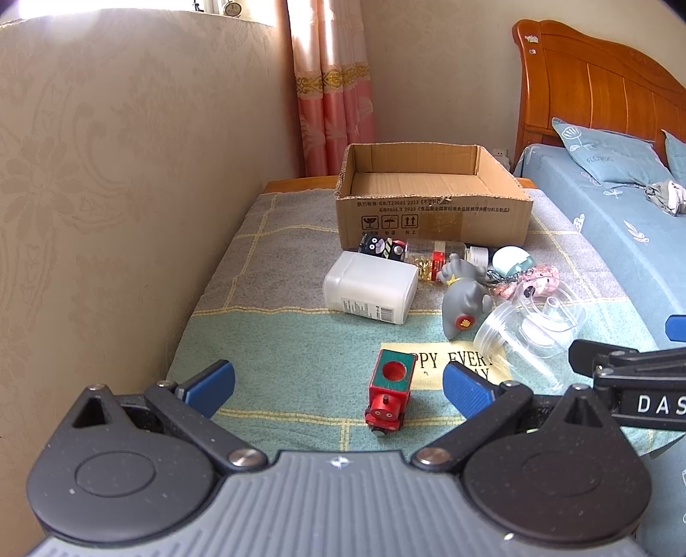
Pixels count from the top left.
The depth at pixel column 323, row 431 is 23.4 cm.
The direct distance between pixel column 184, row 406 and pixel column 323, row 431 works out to 17.7 cm.
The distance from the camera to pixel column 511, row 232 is 37.1 cm.
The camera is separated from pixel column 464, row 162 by 54.5 cm.
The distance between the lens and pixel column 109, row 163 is 21.7 cm.
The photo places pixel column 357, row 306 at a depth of 31.2 cm.
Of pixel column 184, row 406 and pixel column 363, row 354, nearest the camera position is pixel column 184, row 406.
